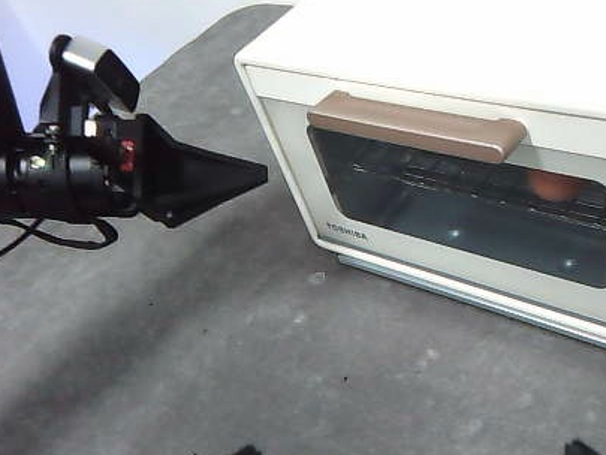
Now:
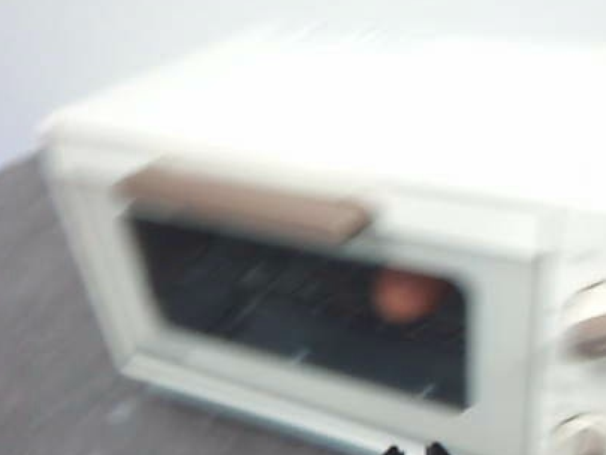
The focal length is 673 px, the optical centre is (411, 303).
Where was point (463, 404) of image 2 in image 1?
[604, 282]
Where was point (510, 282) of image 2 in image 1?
out of view
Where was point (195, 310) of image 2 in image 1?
[369, 189]
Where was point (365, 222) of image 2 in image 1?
[519, 138]
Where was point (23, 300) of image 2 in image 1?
hidden
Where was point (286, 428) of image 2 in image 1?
[451, 291]
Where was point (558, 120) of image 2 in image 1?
out of view
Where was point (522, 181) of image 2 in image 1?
out of view
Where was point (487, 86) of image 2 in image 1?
out of view
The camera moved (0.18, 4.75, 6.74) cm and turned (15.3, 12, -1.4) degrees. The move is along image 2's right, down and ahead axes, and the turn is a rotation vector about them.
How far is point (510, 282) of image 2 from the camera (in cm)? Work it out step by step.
In image 1: out of view, so can't triangulate
Estimated depth ≈ 29.6 cm
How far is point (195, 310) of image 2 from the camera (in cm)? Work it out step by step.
In image 1: (369, 189)
Lens distortion: small
With the camera's turn undone = (369, 189) rotated by (-15.3, -12, 1.4) degrees = (224, 367)
Parallax in y = 367 − 310 = 57 px
Pixels from centre = 367 − 303 = 64 px
Depth = (focal length × move down − pixels from centre × move ahead) ÷ parallax = (673 × 4.75 − 64 × 6.74) ÷ 57 = (3196.75 − 431.36) ÷ 57 = 2765.39 ÷ 57 = 48.5 cm
